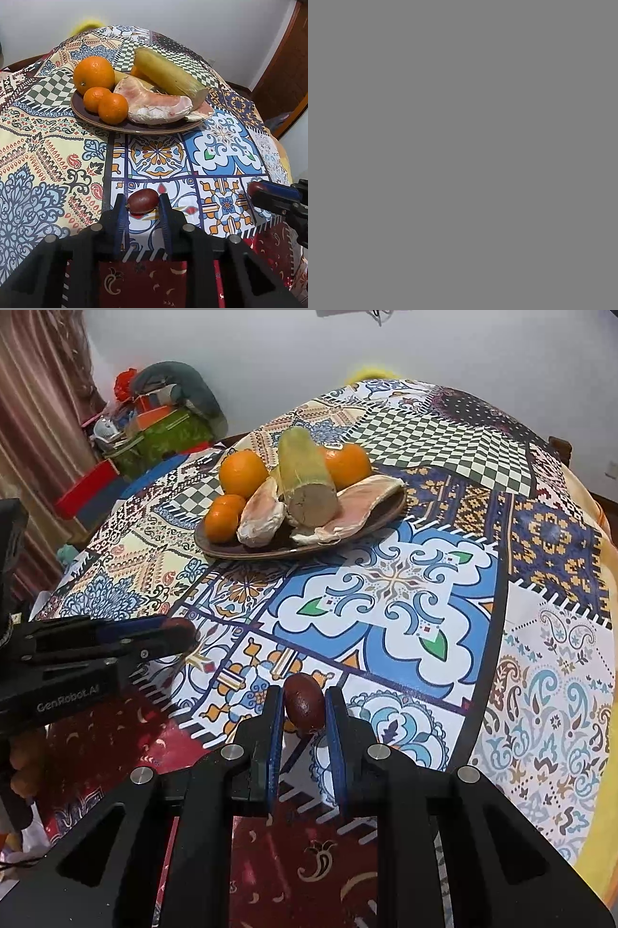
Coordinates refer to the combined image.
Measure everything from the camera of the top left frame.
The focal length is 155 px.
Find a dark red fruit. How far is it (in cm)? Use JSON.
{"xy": [142, 200], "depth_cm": 11.8}
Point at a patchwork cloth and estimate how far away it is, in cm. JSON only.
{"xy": [17, 160], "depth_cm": 12.1}
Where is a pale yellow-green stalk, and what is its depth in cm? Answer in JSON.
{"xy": [168, 73], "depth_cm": 15.6}
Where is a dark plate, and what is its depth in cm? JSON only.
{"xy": [93, 118], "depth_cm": 15.9}
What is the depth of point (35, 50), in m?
0.840
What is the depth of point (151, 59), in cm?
16.1
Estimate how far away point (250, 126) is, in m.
0.242
